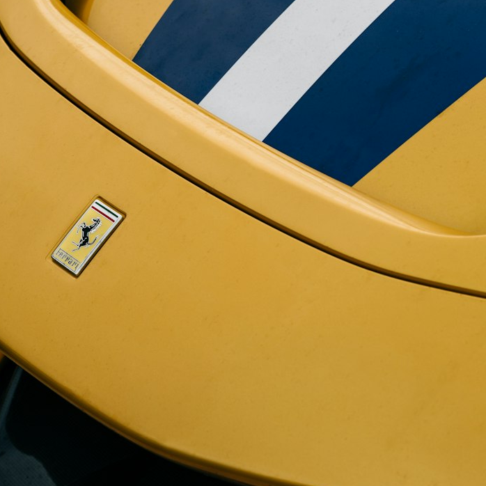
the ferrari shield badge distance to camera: 4 ft
